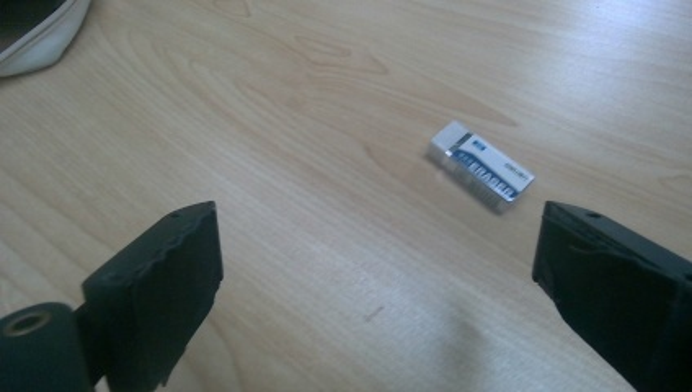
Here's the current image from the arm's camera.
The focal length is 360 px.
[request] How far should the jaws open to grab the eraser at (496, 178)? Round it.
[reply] 2 cm
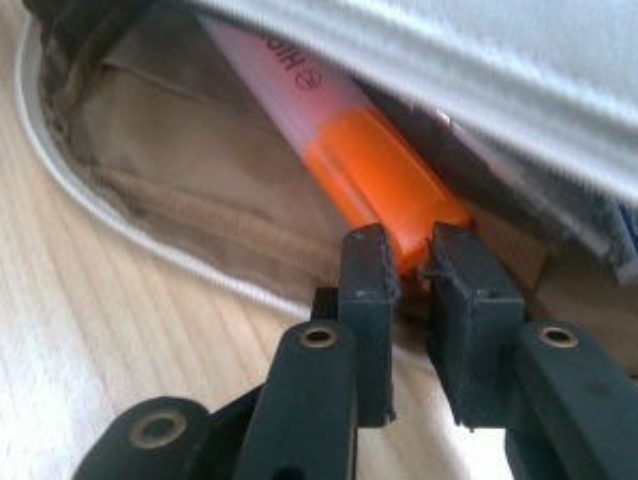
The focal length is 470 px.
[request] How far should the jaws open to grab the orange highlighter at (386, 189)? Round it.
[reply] 2 cm
